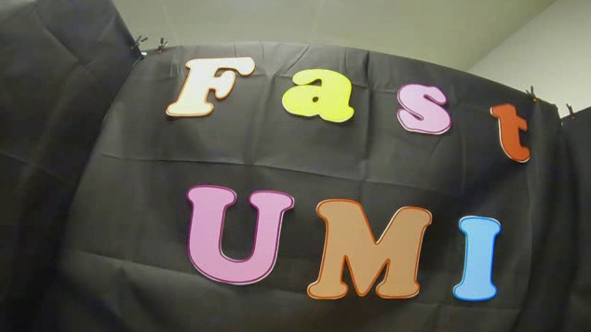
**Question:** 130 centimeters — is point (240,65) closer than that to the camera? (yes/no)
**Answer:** yes

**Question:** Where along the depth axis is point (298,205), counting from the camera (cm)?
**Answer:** Roughly 77.2 centimeters.

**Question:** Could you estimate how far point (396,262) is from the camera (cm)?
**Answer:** It's 71.8 centimeters away.

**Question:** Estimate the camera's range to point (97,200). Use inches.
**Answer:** Maybe 30.1 inches.

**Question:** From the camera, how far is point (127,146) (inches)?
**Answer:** I'd say 33.1 inches.

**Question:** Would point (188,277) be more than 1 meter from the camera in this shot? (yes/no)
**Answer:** no

